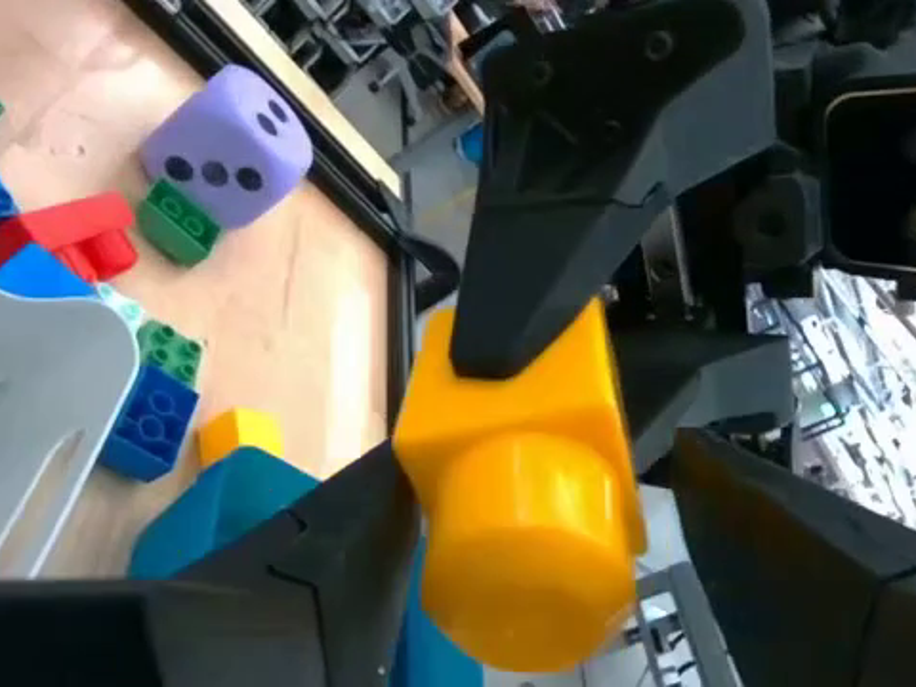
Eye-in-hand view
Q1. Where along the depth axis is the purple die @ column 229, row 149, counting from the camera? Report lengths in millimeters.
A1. 384 millimeters

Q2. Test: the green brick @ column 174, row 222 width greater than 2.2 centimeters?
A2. yes

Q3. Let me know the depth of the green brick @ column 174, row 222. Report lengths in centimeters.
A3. 36.7 centimeters

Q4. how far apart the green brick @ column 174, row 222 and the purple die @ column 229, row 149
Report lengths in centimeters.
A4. 5.8 centimeters

